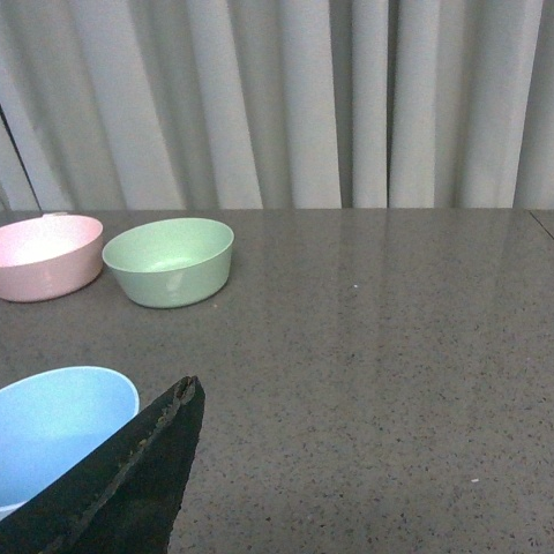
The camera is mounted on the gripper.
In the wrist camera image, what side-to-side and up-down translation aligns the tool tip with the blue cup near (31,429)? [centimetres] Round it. left: 16 centimeters, then down: 10 centimeters
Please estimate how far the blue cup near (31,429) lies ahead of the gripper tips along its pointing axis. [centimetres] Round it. about 8 centimeters
